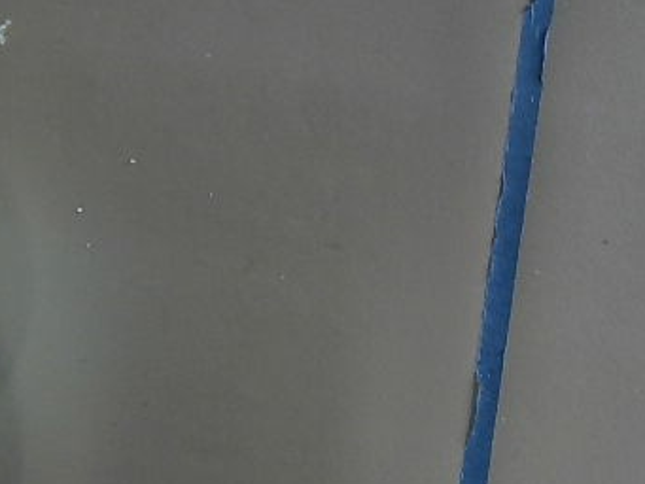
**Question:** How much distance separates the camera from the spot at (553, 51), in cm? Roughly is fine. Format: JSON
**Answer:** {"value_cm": 30}

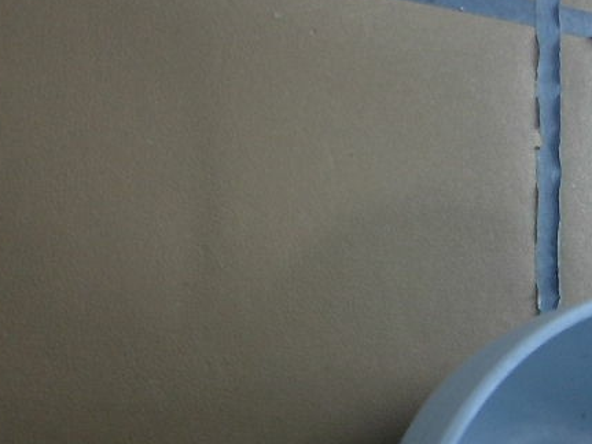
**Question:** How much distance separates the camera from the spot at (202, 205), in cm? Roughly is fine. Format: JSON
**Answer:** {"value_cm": 18}

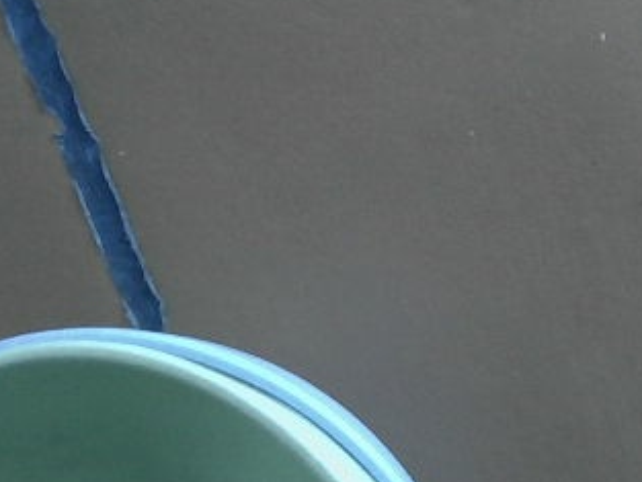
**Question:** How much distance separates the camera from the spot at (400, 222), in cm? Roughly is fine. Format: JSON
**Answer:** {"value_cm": 22}

